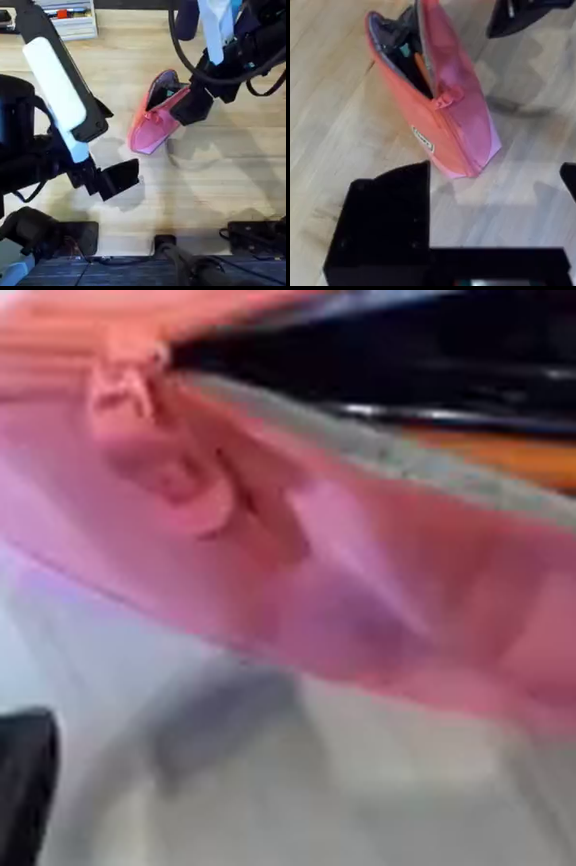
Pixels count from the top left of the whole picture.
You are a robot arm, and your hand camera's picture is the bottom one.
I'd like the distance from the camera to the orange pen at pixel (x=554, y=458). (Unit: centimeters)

29.6 centimeters, roughly.

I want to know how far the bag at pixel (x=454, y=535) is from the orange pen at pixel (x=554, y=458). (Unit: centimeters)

~3.8 centimeters

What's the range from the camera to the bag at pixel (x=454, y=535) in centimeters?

Estimated at 27.2 centimeters.

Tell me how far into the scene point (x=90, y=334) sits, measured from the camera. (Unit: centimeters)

Roughly 26.3 centimeters.

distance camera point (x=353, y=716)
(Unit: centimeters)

Depth: 35.1 centimeters.

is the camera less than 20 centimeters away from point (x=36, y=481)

no

